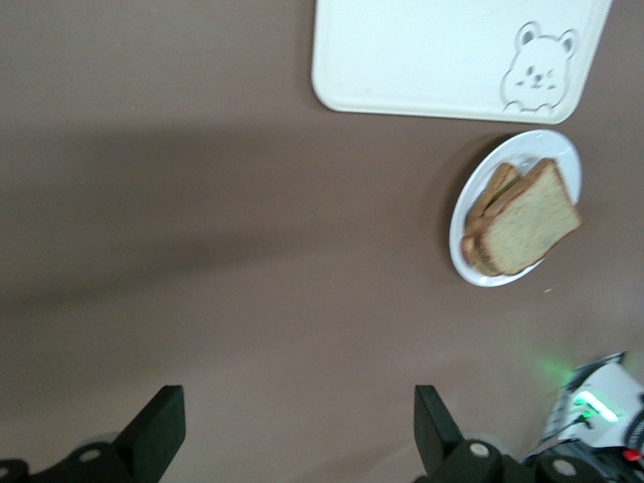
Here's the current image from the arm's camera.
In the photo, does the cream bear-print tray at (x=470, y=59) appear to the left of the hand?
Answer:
no
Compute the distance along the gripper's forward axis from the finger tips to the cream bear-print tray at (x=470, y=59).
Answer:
roughly 29.7 cm
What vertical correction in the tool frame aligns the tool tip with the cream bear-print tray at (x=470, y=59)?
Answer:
up 24.8 cm
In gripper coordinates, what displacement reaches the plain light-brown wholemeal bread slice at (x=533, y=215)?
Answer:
right 27.6 cm; up 7.1 cm; forward 33.9 cm
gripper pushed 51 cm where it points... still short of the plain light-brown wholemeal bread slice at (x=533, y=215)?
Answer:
no
